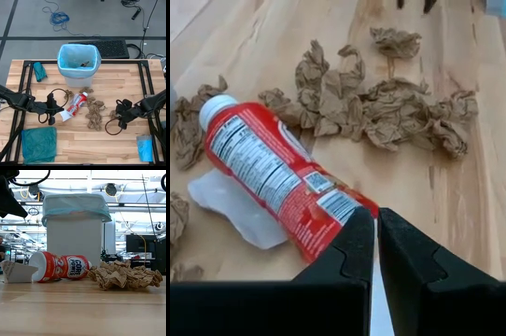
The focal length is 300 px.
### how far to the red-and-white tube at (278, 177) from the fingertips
About 11.9 cm

